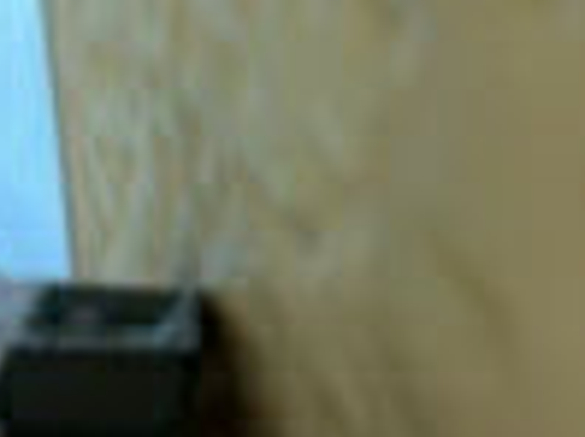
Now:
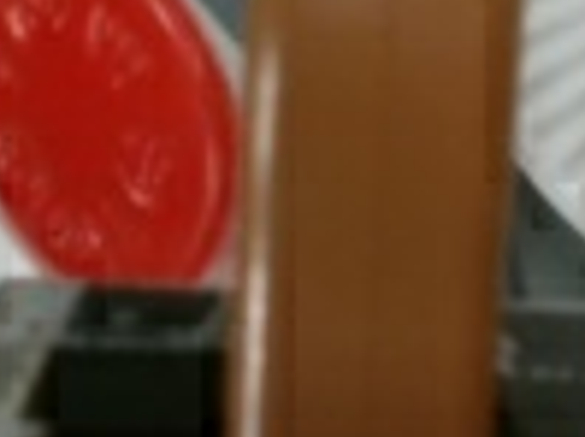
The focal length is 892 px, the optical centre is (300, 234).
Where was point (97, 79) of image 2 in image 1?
out of view
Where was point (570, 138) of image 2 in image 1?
out of view
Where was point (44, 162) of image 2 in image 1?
out of view
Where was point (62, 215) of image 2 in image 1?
out of view
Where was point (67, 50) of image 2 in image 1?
out of view
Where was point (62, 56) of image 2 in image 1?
out of view
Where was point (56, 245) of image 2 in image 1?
out of view
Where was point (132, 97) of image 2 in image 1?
out of view
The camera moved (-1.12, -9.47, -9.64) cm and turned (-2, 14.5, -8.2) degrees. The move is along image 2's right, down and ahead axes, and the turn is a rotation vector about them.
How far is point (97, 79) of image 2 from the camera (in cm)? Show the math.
Same point in image 1: out of view, so can't triangulate
Depth by eye ~ 14.1 cm
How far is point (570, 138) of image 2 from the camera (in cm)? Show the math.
Same point in image 1: out of view, so can't triangulate
Depth by eye ~ 18.8 cm
